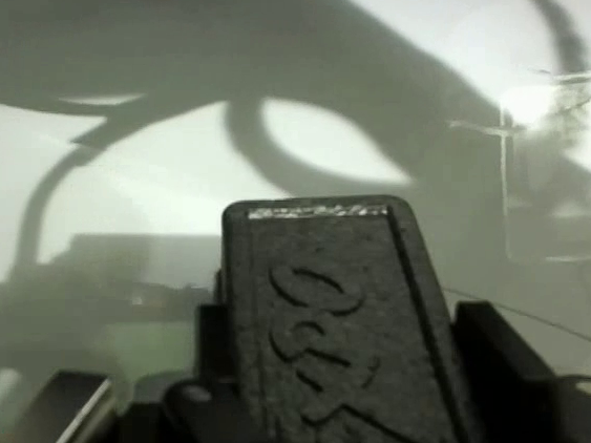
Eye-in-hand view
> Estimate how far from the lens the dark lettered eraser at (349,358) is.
approximately 6.1 inches
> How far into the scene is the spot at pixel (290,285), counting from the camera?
approximately 6.6 inches
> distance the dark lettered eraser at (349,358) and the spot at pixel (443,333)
approximately 0.8 inches
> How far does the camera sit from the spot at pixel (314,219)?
approximately 7.3 inches
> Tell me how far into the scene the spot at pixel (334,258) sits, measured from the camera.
approximately 7.0 inches
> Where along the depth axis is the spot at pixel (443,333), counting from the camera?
approximately 6.3 inches
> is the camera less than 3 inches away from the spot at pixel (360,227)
nope
